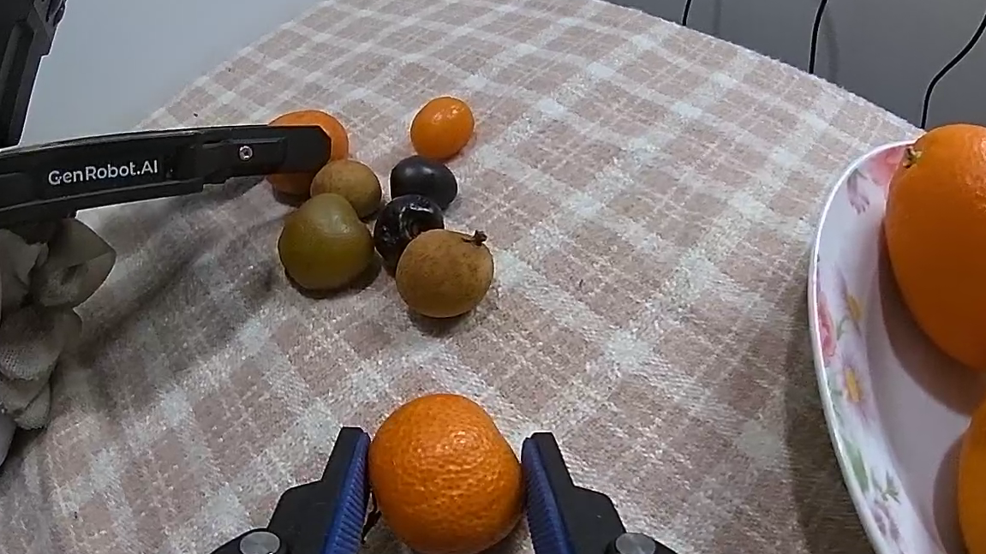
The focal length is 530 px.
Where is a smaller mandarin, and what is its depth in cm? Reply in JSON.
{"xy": [445, 474], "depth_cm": 10.3}
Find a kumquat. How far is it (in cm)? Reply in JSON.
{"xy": [441, 127], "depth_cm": 20.6}
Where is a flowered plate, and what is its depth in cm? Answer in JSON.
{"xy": [857, 371], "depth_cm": 10.1}
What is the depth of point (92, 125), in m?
0.303
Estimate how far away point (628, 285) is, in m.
0.161
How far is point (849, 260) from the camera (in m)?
0.115
